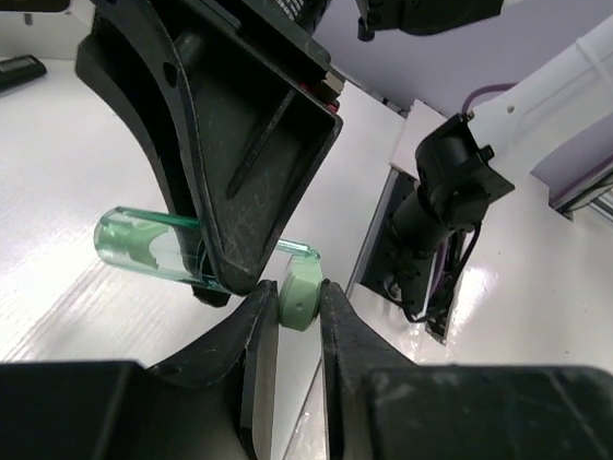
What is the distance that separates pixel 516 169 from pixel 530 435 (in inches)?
14.85

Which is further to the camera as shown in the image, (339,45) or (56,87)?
(339,45)

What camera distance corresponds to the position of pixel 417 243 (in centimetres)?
45.6

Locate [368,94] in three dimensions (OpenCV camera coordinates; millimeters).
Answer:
(98, -213, 678)

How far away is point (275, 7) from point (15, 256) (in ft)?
0.864

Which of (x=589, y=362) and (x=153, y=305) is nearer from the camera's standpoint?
(x=153, y=305)

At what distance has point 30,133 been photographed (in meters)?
0.367

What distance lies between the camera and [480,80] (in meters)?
0.629

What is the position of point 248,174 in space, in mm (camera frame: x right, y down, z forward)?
(-21, -20, 155)

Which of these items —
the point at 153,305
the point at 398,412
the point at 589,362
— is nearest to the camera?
the point at 398,412

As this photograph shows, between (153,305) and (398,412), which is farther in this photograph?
(153,305)

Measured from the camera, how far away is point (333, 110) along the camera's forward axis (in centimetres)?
17.3

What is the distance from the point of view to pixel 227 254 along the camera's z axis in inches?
5.67

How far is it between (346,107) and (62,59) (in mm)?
340

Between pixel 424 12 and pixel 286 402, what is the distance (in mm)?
199

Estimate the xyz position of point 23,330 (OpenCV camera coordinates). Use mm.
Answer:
(-186, 66, 281)

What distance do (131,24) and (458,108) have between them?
0.612 meters

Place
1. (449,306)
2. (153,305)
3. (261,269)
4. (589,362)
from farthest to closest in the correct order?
(589,362) > (449,306) > (153,305) > (261,269)

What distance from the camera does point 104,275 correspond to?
32.5 centimetres

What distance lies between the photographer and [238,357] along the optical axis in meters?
0.081

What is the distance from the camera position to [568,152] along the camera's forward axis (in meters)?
0.649

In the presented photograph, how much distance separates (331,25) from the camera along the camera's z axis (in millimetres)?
649

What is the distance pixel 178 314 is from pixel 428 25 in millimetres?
260
